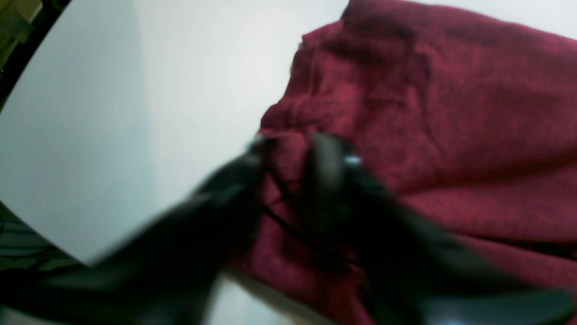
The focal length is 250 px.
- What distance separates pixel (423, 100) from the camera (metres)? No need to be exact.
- Its depth is about 0.12 m.
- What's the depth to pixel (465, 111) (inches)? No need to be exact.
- I'd say 4 in.
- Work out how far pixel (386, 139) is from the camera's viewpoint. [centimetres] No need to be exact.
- Approximately 12 cm.
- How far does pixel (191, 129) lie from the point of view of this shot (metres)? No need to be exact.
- Its depth is about 0.15 m.
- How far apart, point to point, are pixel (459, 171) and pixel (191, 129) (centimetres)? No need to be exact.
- Estimated: 15 cm.
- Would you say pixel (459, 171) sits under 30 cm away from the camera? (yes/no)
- Yes.
